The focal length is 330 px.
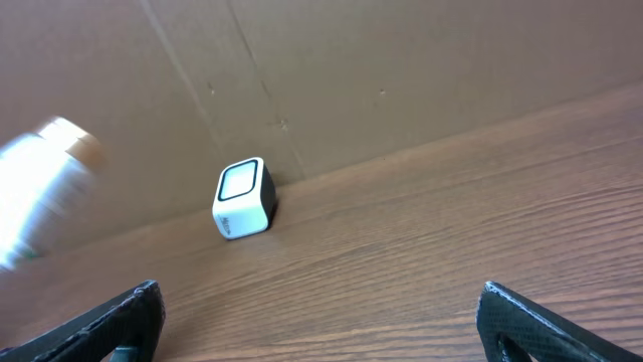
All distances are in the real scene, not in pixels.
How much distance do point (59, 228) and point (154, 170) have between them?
36.8cm

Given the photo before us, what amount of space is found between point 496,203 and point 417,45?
291 mm

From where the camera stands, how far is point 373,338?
0.964 feet

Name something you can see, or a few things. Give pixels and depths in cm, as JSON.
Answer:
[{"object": "blurred tube", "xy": [45, 191], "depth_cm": 26.7}, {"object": "scanner", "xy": [244, 197], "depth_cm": 52.6}, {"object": "cardboard wall", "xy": [352, 70], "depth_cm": 56.4}]

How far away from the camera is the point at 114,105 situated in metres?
0.651

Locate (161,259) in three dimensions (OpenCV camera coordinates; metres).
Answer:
(-0.283, 0.145, 0.584)

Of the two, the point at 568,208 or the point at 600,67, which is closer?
the point at 568,208

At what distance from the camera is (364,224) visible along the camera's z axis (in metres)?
0.453

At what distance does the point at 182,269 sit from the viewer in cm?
52.7

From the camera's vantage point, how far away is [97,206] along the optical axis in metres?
0.787

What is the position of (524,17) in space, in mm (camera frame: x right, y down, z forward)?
(317, -249, 496)

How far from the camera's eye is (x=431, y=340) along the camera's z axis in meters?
0.273

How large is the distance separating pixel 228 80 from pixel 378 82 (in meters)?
0.272

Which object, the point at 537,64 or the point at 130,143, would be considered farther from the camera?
the point at 130,143

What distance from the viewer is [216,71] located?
1.945 feet

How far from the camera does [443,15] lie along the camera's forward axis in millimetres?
508

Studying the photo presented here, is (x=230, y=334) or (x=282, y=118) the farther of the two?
(x=282, y=118)

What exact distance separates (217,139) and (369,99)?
1.017 feet
